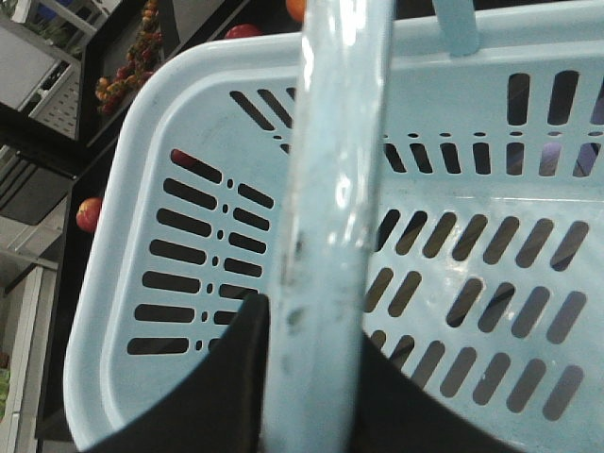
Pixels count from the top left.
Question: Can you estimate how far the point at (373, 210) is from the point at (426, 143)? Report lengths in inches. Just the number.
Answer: 7.6

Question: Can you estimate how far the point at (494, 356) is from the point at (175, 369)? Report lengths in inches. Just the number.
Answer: 7.2

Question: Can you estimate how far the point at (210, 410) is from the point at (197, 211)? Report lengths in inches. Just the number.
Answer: 8.1

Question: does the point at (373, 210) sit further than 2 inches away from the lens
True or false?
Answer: true

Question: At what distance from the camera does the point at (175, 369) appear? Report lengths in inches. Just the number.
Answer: 9.9

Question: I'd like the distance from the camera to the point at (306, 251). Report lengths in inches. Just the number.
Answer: 3.0

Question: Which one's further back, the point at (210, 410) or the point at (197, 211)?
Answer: point at (197, 211)

